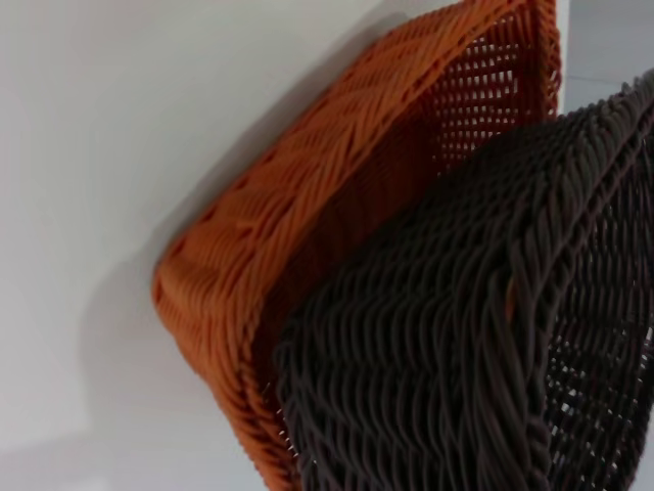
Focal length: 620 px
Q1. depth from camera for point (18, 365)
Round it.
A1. Approx. 25 cm.

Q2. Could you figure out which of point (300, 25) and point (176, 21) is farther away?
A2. Point (300, 25).

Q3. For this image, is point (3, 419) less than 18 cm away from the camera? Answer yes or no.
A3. No.

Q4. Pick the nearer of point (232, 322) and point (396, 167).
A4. Point (232, 322).

